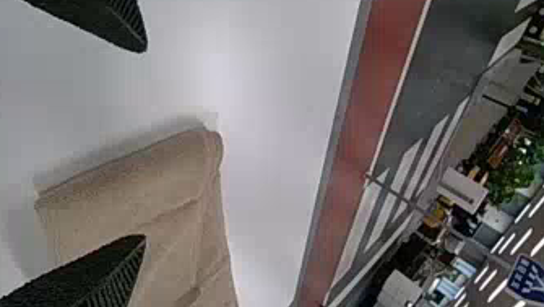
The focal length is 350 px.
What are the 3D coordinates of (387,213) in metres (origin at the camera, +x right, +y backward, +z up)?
(1.695, -5.108, -0.880)

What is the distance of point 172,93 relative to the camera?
336mm

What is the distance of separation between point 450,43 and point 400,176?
6.124ft

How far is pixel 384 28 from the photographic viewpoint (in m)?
2.345

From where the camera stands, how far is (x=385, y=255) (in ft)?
22.516

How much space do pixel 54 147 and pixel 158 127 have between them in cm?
9.0

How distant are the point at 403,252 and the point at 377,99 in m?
5.978

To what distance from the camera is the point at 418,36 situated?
281.6cm

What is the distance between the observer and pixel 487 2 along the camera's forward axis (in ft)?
12.277

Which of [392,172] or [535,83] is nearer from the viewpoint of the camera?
[392,172]

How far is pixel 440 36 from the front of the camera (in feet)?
10.478

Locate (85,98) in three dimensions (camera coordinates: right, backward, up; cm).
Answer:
(-14.5, -27.8, 4.3)

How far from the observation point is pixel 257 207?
0.575 meters

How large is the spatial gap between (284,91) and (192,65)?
0.159 m

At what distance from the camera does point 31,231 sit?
12.06 inches

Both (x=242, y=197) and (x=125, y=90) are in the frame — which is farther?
(x=242, y=197)

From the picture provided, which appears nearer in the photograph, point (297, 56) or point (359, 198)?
point (297, 56)

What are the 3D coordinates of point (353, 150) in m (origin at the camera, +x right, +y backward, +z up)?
(0.712, -3.049, 0.029)

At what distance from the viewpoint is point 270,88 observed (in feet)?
1.441

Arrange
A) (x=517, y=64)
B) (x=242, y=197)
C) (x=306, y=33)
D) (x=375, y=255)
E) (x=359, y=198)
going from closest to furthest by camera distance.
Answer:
(x=306, y=33) → (x=242, y=197) → (x=359, y=198) → (x=375, y=255) → (x=517, y=64)

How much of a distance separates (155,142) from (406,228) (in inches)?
292.97

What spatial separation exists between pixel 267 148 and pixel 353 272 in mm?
5476

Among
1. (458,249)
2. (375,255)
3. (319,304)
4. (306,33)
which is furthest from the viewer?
(458,249)
